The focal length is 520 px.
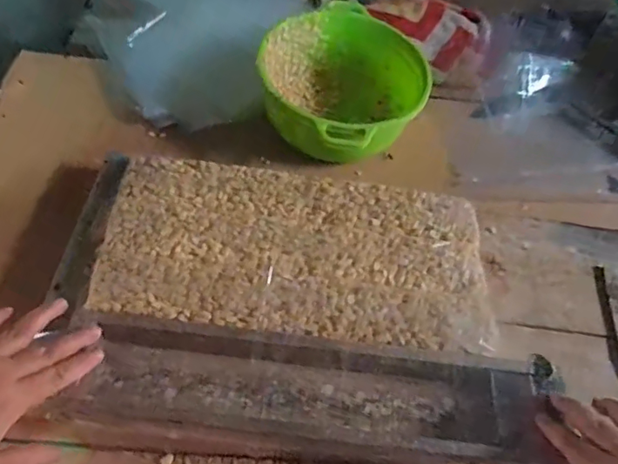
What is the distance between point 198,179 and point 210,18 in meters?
0.434

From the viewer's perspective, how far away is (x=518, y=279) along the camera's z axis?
56.1cm

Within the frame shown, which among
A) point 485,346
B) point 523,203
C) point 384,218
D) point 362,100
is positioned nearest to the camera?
point 485,346

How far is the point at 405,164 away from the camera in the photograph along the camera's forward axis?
692 millimetres

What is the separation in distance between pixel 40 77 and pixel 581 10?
0.818 metres

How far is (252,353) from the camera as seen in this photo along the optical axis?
43.6cm

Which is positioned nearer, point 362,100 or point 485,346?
point 485,346

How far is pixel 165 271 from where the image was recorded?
1.541 feet

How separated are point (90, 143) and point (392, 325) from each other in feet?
1.589

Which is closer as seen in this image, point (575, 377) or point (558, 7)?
point (575, 377)

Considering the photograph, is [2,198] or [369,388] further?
[2,198]

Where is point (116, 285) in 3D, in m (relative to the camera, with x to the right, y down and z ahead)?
(-0.173, 0.048, 0.460)

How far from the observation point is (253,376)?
462 millimetres

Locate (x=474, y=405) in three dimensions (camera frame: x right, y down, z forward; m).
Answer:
(0.146, 0.153, 0.461)

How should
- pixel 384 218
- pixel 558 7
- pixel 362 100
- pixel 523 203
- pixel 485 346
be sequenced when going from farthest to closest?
1. pixel 558 7
2. pixel 362 100
3. pixel 523 203
4. pixel 384 218
5. pixel 485 346

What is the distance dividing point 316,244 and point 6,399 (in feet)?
0.952

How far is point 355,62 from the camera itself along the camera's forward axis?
2.379 feet

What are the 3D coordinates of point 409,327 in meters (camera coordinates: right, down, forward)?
(0.091, 0.087, 0.473)

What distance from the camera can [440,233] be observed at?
0.544 metres

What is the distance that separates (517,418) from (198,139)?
48.9 centimetres

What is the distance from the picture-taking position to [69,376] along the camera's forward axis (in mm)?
394

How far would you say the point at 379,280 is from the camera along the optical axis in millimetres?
498

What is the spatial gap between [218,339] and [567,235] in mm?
420
